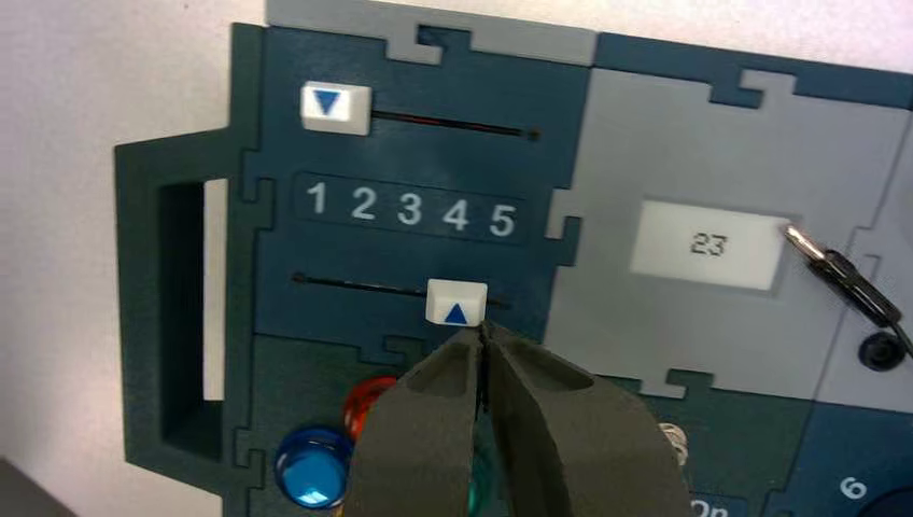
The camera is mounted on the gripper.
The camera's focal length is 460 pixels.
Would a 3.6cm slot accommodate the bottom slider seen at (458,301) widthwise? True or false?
True.
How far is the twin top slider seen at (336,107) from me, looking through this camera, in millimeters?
127mm.
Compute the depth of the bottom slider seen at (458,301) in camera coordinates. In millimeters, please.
139mm.
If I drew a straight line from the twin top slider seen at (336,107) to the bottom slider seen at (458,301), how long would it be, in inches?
2.6in.
